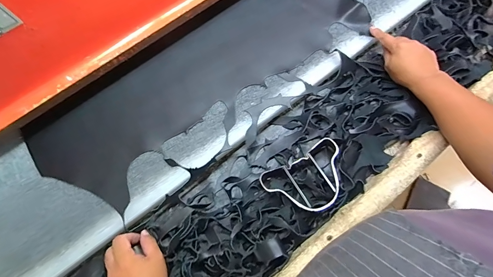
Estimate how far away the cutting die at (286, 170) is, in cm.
45.7
